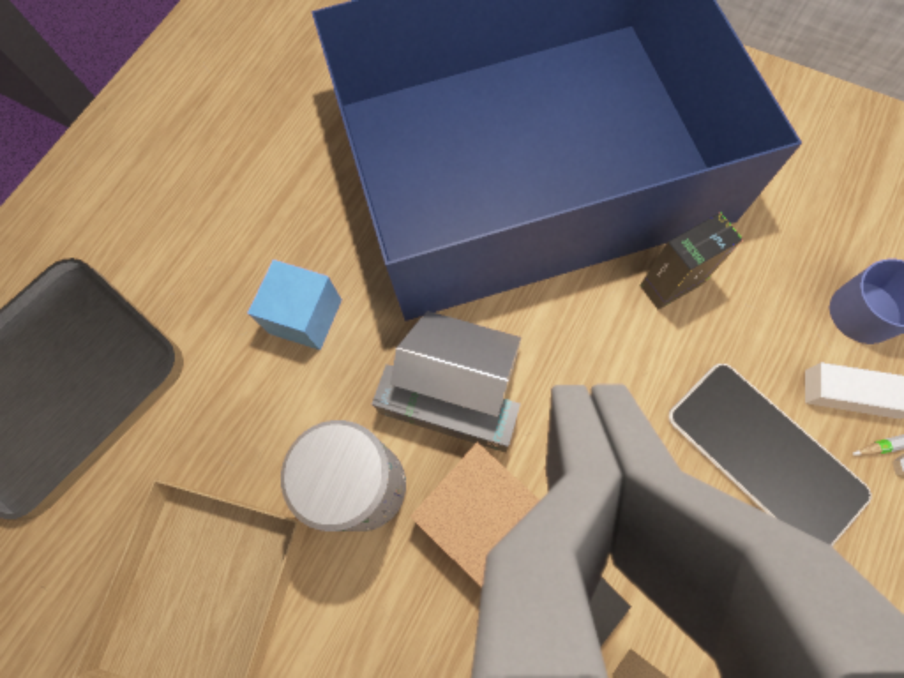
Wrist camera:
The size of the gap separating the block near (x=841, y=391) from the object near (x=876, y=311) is 3 centimeters.
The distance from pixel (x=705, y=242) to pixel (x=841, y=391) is 17 centimeters.
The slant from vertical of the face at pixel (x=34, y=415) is 90°.
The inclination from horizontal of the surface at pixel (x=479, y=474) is 0°.
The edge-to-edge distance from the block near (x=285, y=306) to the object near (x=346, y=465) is 9 centimeters.
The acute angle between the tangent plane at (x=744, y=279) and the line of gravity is 90°.
